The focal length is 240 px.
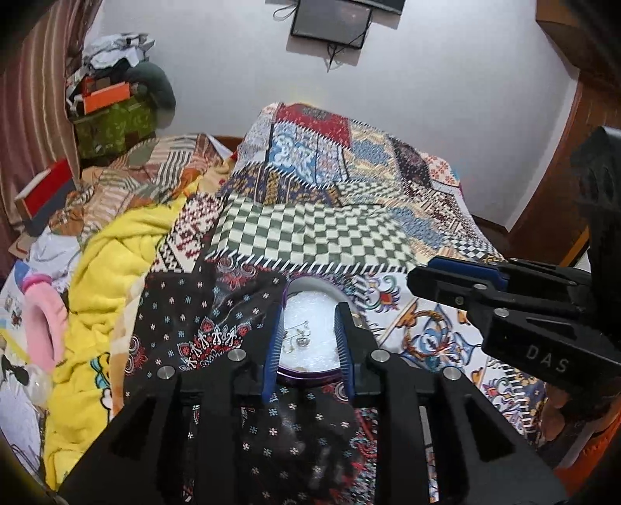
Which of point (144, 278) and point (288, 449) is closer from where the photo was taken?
point (288, 449)

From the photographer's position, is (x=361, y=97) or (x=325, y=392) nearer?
(x=325, y=392)

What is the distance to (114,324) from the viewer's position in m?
0.21

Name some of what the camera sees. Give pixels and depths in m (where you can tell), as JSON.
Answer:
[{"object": "heart-shaped tin", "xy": [310, 280], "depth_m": 0.230}, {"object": "yellow blanket", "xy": [104, 280]}, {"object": "pink slipper", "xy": [42, 310]}]

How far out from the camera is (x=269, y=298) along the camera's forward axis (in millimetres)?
231

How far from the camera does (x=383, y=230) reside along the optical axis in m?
0.32

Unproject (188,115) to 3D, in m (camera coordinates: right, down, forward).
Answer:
(-0.803, -0.878, 1.230)

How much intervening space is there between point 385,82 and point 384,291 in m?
1.39

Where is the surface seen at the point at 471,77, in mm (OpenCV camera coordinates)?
(1045, -1124, 975)

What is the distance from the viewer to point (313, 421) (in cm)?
15.2

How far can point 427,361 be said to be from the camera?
0.705ft

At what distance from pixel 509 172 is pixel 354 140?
174.4 cm

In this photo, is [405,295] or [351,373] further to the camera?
[405,295]

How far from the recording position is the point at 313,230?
30.7cm

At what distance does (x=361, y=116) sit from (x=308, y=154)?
0.98 metres

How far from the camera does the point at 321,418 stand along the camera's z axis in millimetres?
155

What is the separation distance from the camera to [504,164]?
138.0cm

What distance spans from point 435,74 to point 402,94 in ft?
0.91
